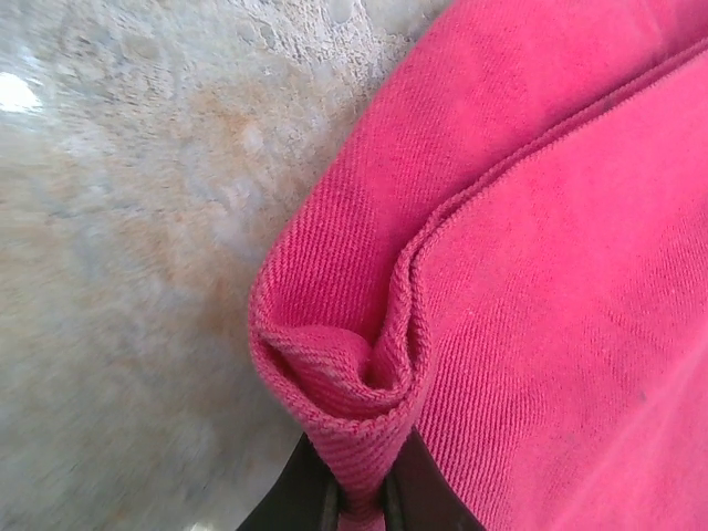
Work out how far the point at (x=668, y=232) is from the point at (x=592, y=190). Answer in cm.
4.0 centimetres
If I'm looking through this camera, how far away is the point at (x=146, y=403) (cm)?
8.7 centimetres
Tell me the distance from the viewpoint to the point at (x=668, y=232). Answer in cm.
15.3 centimetres
